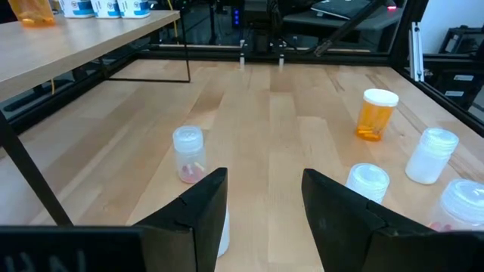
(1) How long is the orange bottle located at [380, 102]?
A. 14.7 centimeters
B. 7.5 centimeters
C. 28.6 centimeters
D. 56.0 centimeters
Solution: B. 7.5 centimeters
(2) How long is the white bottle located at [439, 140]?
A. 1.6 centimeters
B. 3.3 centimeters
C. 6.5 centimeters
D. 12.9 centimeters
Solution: C. 6.5 centimeters
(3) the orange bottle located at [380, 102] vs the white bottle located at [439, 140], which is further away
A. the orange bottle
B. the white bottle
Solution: A. the orange bottle
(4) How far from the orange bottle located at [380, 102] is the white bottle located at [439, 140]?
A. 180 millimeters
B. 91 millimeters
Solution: B. 91 millimeters
